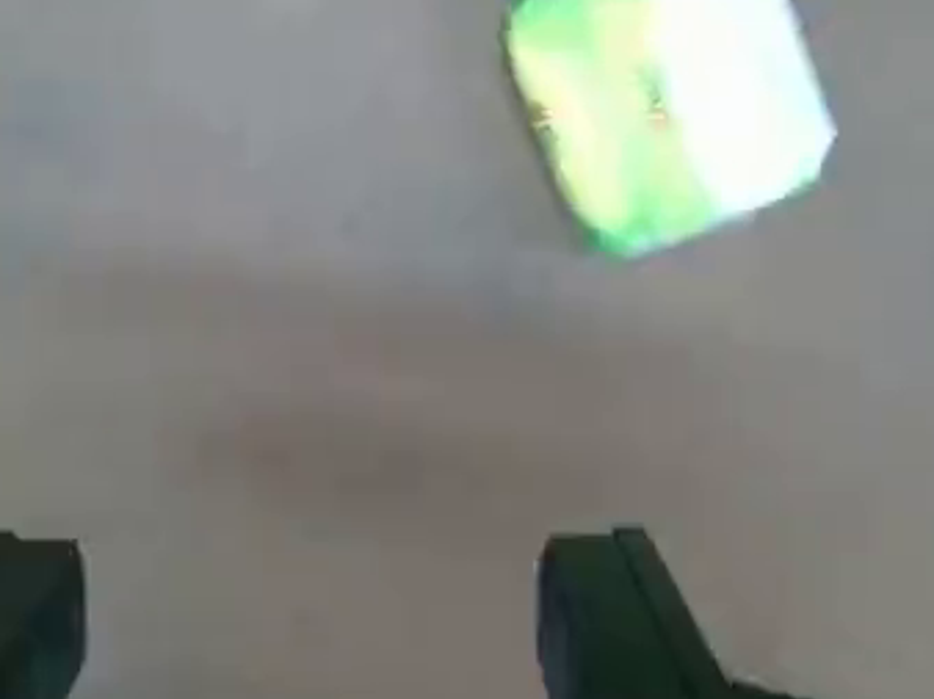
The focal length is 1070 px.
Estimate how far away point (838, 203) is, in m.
0.53
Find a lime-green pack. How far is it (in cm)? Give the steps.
Location: (672, 89)
Edges: (534, 133), (804, 43)
Size in the image = √((804 − 534)² + (133 − 43)²) = 285 px
Actual size ≈ 12.9 cm
Depth = focal length × actual size ÷ size in the image = 1070 × 12.9 ÷ 285 = 48.4 cm
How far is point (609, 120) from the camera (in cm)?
46.9
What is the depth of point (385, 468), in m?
0.52
